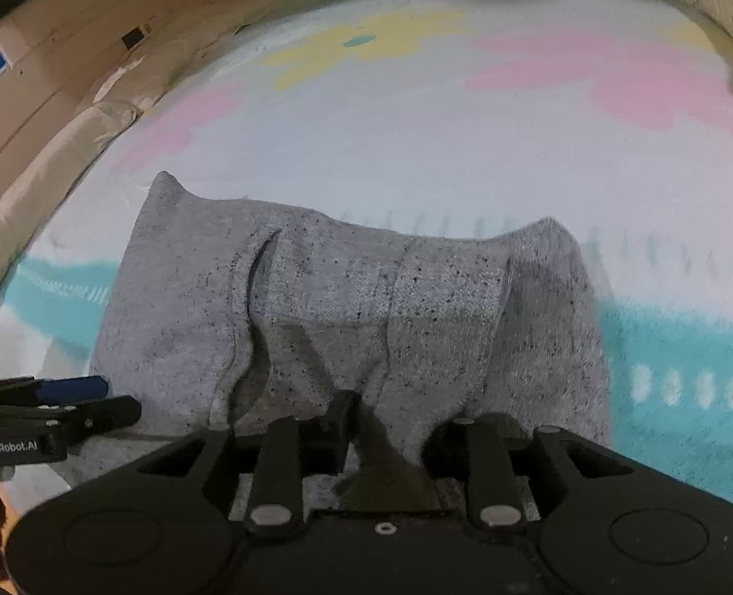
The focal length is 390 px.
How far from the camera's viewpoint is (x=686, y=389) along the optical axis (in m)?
0.126

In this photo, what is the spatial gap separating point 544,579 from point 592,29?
0.566 metres

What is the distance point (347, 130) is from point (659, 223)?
0.272 m

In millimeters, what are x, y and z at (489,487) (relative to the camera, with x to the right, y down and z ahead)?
(22, 35, 63)

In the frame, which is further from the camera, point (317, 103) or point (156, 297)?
point (317, 103)

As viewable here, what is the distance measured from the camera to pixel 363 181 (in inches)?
11.26

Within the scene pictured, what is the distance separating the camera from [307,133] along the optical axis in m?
0.364

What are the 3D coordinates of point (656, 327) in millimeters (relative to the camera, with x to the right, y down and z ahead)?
(140, 13, 151)

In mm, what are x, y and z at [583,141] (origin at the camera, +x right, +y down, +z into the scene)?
(158, -117, 240)

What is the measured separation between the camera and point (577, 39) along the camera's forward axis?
1.126ft

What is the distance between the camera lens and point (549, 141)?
250mm

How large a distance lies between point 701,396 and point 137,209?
54.3 cm

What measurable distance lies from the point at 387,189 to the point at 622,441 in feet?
0.710

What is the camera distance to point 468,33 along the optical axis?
414mm

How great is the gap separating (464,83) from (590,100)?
0.124 metres

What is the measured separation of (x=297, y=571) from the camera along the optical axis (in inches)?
1.72

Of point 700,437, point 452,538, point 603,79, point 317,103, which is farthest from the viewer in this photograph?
point 317,103

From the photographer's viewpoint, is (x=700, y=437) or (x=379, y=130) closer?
(x=700, y=437)

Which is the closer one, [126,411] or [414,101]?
[126,411]

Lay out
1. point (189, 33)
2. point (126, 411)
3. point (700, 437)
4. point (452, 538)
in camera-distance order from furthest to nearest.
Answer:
point (189, 33)
point (126, 411)
point (700, 437)
point (452, 538)

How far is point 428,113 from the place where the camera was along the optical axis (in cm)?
31.8

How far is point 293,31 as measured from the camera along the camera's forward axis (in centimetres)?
66.1

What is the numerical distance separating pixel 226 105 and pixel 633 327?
572 millimetres
